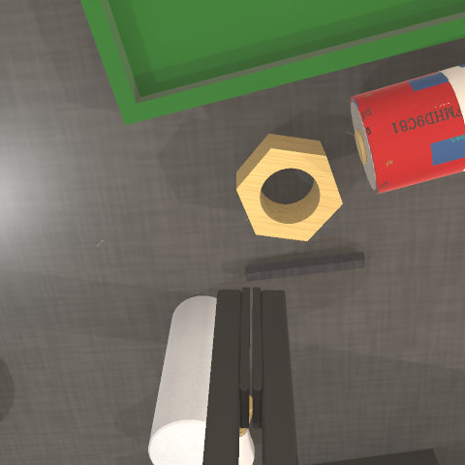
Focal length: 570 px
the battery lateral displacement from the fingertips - 6 cm right
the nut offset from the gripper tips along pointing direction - 6 cm
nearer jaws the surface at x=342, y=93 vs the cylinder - the cylinder
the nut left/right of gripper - right
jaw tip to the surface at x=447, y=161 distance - 8 cm
